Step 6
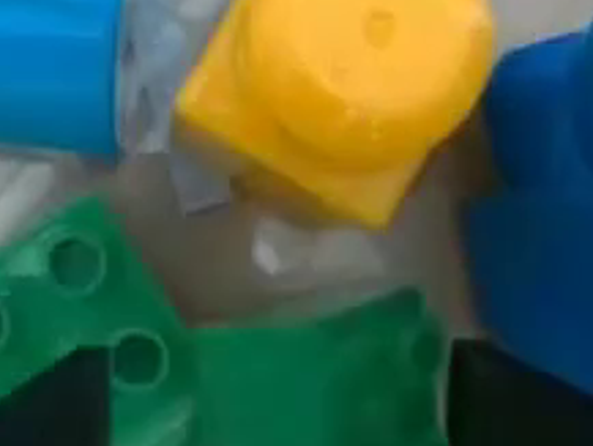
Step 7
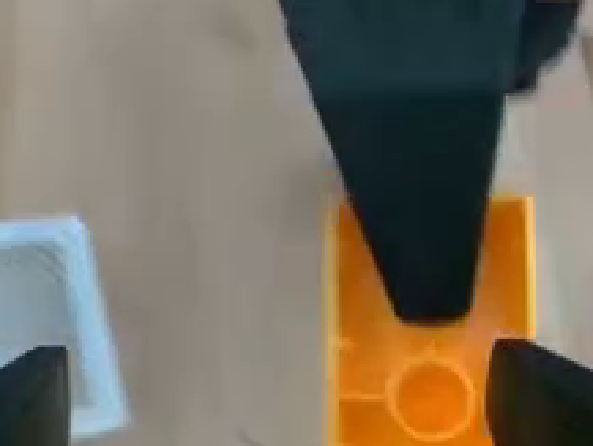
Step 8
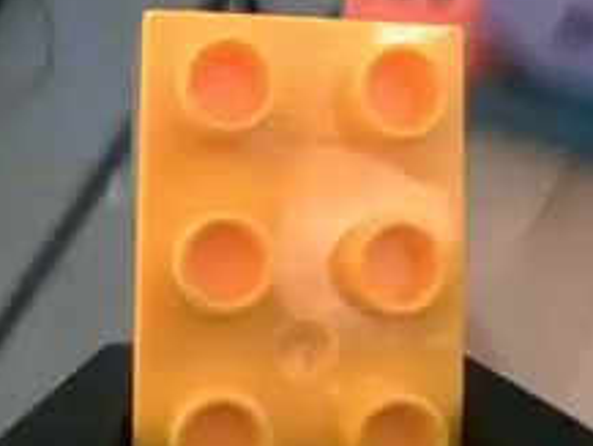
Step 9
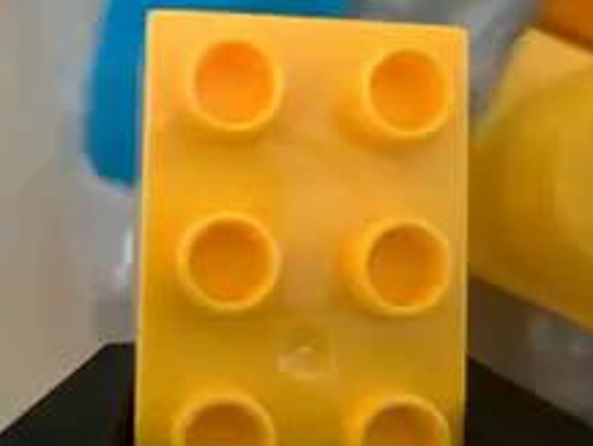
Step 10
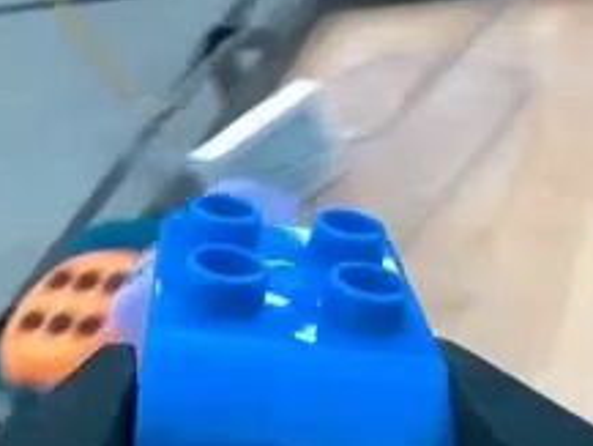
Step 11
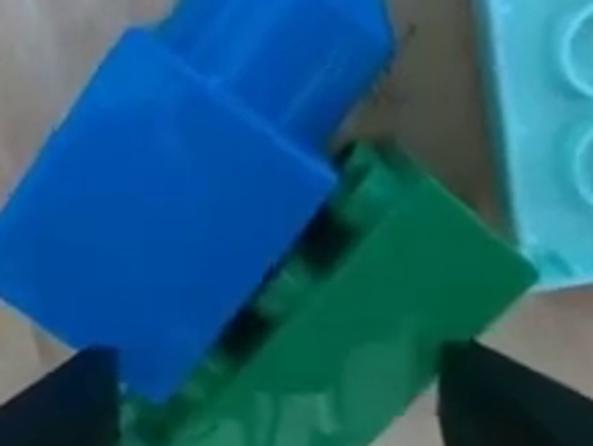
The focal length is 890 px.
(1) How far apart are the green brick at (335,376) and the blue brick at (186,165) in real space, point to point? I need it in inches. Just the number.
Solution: 1.4
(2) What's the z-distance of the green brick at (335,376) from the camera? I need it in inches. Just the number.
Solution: 4.7
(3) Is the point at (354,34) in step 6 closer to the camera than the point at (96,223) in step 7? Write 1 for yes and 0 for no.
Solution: 1
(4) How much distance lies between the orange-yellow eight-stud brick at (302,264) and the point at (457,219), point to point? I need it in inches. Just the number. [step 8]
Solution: 0.6
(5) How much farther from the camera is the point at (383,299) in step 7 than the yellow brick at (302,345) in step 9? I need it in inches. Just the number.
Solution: 2.6
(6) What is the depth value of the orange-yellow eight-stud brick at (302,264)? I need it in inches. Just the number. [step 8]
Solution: 3.3
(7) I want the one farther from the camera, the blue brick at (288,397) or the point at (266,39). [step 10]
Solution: point at (266,39)
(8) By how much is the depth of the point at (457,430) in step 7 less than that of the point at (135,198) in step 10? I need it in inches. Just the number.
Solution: 82.1
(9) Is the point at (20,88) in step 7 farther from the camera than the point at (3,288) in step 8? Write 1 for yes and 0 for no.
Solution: 0
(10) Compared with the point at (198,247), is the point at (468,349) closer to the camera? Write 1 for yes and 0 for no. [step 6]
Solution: 1
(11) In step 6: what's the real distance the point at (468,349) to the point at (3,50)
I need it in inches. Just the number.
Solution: 2.5
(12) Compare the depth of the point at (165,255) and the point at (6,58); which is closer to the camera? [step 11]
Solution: point at (165,255)
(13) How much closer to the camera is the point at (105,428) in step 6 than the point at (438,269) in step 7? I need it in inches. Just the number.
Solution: 1.7
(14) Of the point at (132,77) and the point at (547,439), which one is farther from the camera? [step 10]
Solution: point at (132,77)
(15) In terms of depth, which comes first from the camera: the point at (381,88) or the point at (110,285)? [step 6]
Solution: point at (381,88)
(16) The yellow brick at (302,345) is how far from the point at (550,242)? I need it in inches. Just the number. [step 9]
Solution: 1.1
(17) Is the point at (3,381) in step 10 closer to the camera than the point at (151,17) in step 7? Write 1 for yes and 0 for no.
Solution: 0
